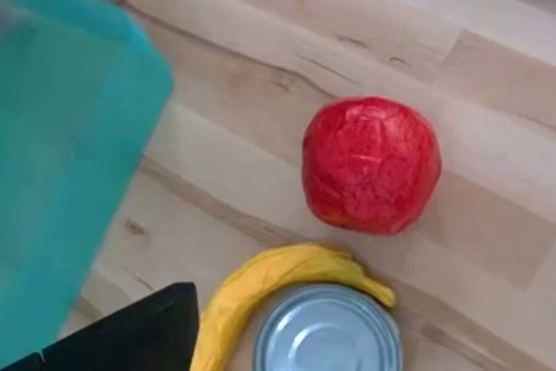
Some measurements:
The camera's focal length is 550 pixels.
Question: Relative to the banana, is a rightward gripper move in the camera view a move away from or toward it?
Answer: away from

Question: If each half of the frame held a separate inventory, which half's inventory, left or right, would contain the red fruit at 373,161?
Answer: right

Question: If you ran np.flipud on the photo, which side would the red fruit at 373,161 appear on, left or right?
Answer: right

